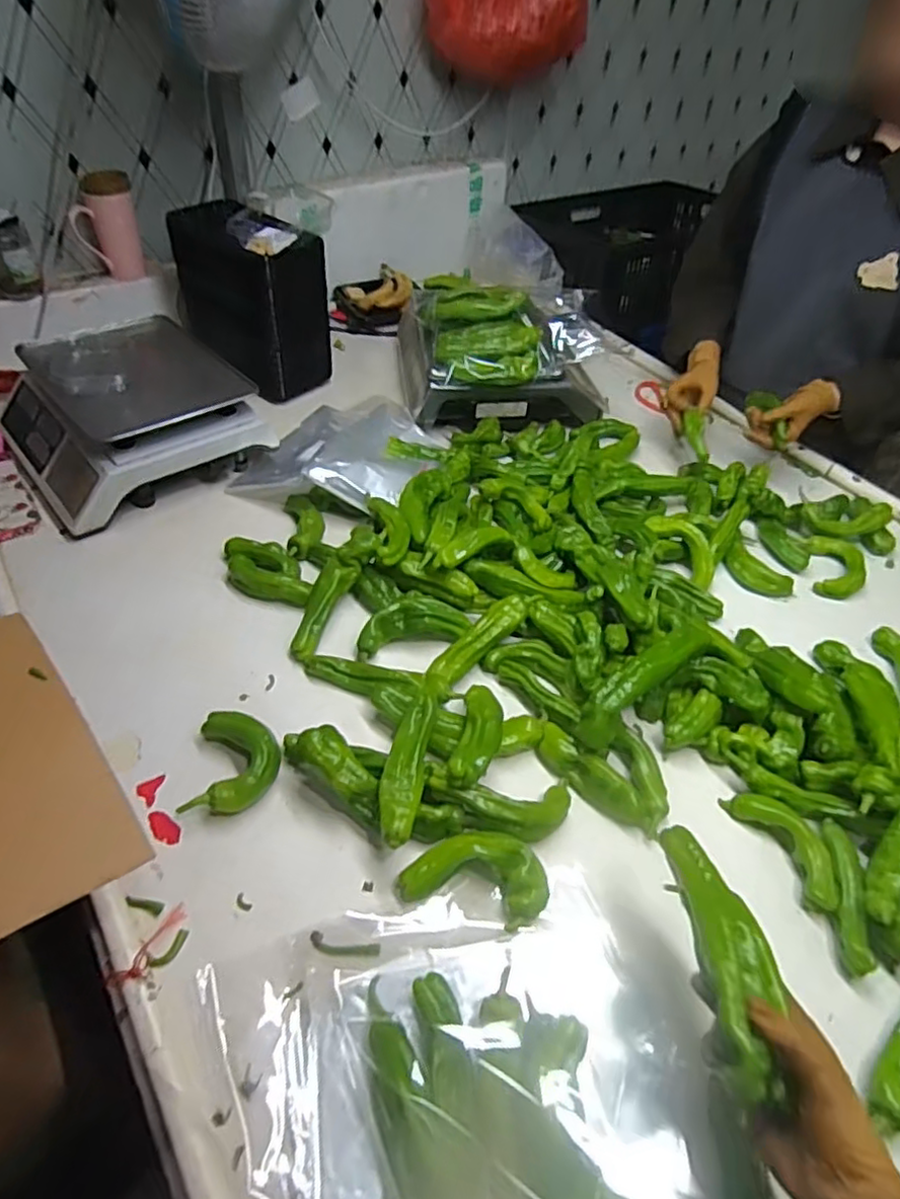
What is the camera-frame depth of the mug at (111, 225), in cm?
115.1
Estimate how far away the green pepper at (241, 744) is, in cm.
65.6
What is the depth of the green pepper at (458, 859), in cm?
59.6
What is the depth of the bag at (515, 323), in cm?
107.8
